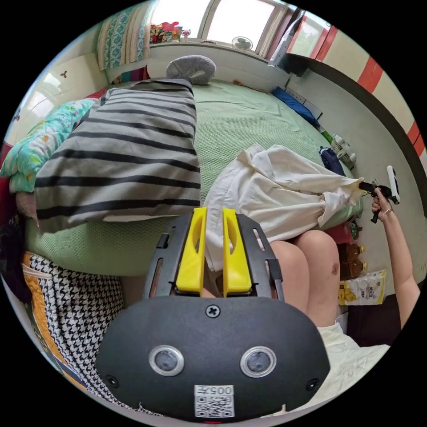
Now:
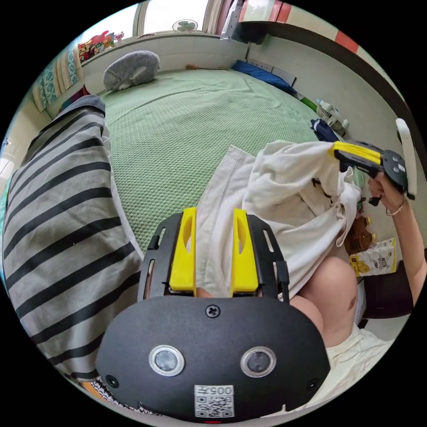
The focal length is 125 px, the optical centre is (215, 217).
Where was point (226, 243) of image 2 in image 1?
[243, 185]
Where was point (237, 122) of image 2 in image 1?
[263, 133]
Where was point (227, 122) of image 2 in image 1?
[256, 130]
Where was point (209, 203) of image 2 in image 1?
[237, 164]
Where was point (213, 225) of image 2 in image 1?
[237, 174]
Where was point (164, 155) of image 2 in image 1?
[215, 135]
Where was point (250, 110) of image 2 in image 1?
[274, 127]
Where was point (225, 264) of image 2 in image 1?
[239, 195]
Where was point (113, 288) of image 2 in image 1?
[184, 163]
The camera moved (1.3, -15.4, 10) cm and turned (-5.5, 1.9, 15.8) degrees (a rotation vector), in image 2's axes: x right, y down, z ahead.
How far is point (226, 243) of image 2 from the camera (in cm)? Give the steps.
Match in image 1: (243, 185)
Lens distortion: small
Without the rotation = (243, 185) rotated by (5.5, -1.9, -15.8) degrees = (228, 166)
Parallax in y = 166 - 243 = -77 px
Pixels from centre = 166 - 217 = -51 px
Depth = (focal length * move down - pixels from centre * move ahead) / parallax = (125 * (-15.4) - (-51) * 10) / (-77) = (-1925 - (-510)) / (-77) = -1415 / (-77) = 18.4 cm
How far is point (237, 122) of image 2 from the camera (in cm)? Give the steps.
Match in image 1: (263, 133)
Lens distortion: too large to triangulate
Depth: about 27.0 cm
